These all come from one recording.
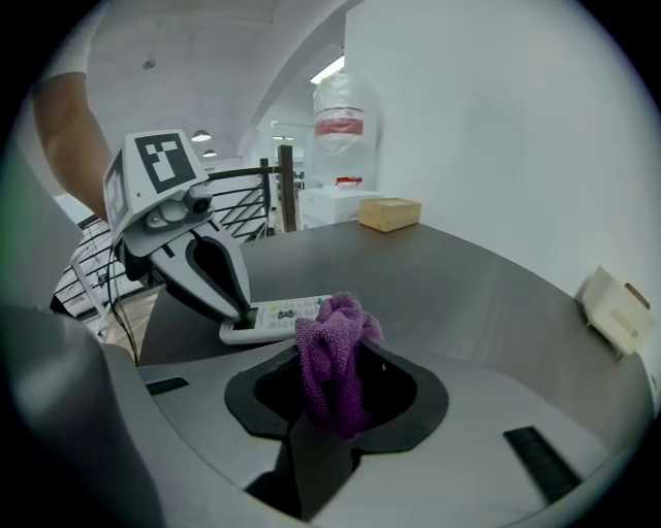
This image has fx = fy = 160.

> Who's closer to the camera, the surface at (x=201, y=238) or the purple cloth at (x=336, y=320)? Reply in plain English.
Looking at the surface at (x=201, y=238) and the purple cloth at (x=336, y=320), the camera sits closer to the purple cloth at (x=336, y=320).
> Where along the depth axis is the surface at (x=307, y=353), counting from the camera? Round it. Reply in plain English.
From where the picture was taken, the surface at (x=307, y=353) is about 8 centimetres away.
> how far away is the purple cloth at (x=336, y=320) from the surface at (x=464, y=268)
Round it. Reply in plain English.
The segment joining the surface at (x=464, y=268) and the purple cloth at (x=336, y=320) has a length of 34 centimetres.
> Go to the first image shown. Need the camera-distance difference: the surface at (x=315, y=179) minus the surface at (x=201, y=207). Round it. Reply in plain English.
The range offset of the surface at (x=315, y=179) beyond the surface at (x=201, y=207) is 51 centimetres.
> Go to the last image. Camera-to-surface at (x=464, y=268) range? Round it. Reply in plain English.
The distance between the lens and the surface at (x=464, y=268) is 29 centimetres.
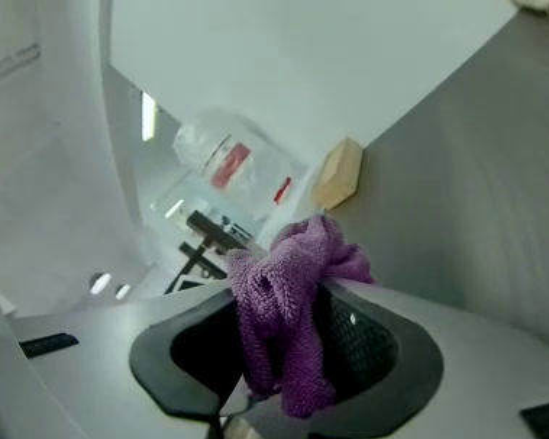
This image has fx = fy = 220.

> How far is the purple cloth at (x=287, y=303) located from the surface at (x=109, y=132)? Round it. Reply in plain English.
Between the purple cloth at (x=287, y=303) and the surface at (x=109, y=132), the distance is 210 centimetres.
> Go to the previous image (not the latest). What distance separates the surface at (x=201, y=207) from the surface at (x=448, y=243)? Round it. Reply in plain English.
As the crow flies, the surface at (x=201, y=207) to the surface at (x=448, y=243) is 56 centimetres.
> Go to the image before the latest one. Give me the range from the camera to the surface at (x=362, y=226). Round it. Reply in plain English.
The distance between the lens and the surface at (x=362, y=226) is 50 centimetres.
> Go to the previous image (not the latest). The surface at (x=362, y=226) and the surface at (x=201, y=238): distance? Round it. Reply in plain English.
distance from the surface at (x=362, y=226) to the surface at (x=201, y=238) is roughly 44 centimetres
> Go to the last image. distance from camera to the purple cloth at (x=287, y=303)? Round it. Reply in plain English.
The estimated depth of the purple cloth at (x=287, y=303) from the camera is 9 centimetres.
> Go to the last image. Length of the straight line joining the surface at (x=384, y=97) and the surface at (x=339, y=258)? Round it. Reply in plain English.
The surface at (x=339, y=258) lies at a distance from the surface at (x=384, y=97) of about 64 centimetres.
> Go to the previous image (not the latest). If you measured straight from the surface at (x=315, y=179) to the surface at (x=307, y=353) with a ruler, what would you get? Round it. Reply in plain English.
The surface at (x=315, y=179) and the surface at (x=307, y=353) sit about 69 centimetres from each other.
